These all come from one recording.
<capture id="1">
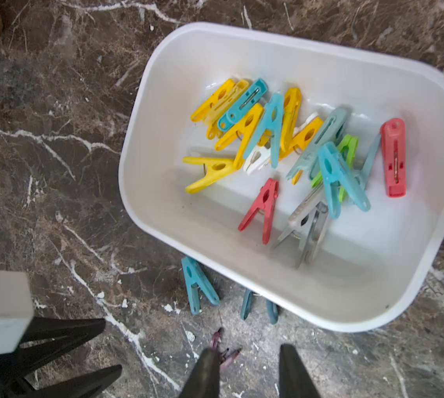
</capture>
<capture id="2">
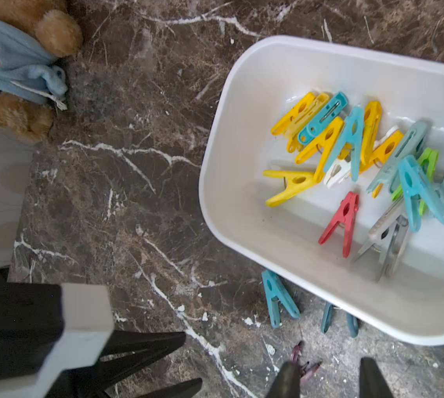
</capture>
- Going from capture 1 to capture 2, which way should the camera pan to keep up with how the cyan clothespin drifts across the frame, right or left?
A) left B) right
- B
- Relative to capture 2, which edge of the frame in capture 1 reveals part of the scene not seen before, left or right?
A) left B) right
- B
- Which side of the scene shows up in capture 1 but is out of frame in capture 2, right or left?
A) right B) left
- A
